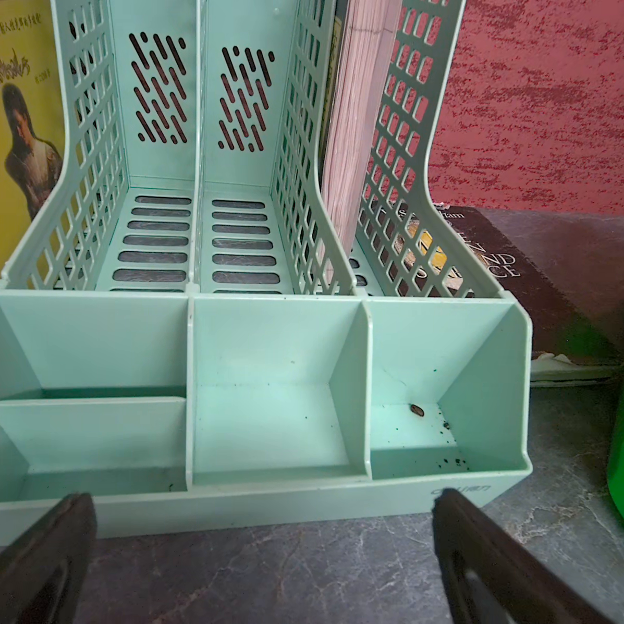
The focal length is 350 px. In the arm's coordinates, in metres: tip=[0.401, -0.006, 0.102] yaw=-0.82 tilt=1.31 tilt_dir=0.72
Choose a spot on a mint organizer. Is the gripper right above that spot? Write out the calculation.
Mint organizer: at (210, 388)
Going straight down, the gripper lands at: (238, 592)
Error right in the picture ≈ -0.022 m
Error up in the picture ≈ 0.079 m
Picture right, in the arm's axes = (cos(yaw), sin(yaw)) = (cos(-0.82), sin(-0.82)) = (0.682, -0.731)
Picture up, in the arm's axes = (-sin(yaw), cos(yaw)) = (0.731, 0.682)
Move = error right · picture right + error up · picture up = -0.022 · (0.682, -0.731) + 0.079 · (0.731, 0.682) = (0.043, 0.070) m
New position = tip + move = (0.401, -0.006) + (0.043, 0.070) = (0.444, 0.064) m
Distance to move = √(0.043² + 0.070²) = 0.082 m
Lined up (within 0.02 m)? 0.082 ≥ 0.02, so no
